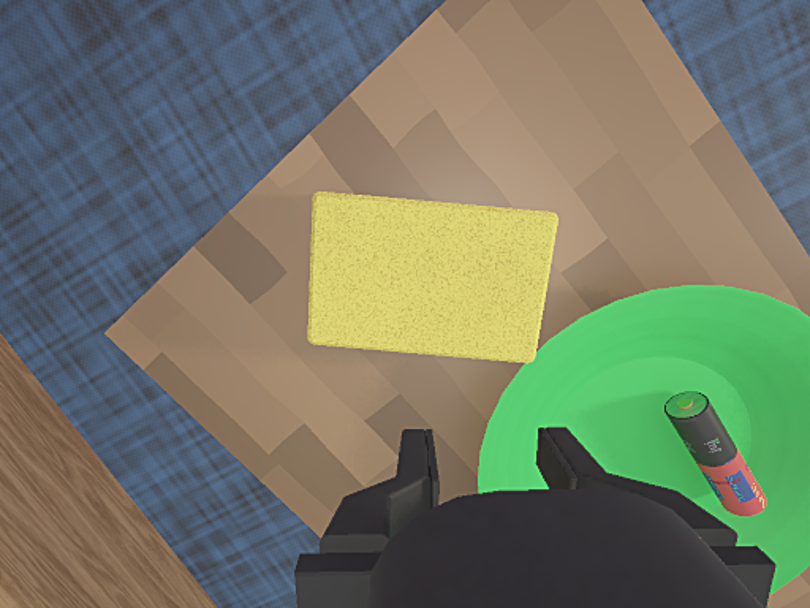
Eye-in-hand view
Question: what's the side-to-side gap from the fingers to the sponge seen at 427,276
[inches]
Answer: About 0.7 inches to the left.

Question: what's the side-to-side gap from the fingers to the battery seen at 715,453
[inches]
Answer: About 5.2 inches to the right.

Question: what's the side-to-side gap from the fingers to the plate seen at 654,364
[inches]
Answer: About 4.2 inches to the right.

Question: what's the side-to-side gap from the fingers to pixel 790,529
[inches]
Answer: About 7.3 inches to the right.

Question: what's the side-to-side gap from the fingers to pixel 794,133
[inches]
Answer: About 6.4 inches to the right.

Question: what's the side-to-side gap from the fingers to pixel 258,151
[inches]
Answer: About 3.9 inches to the left.

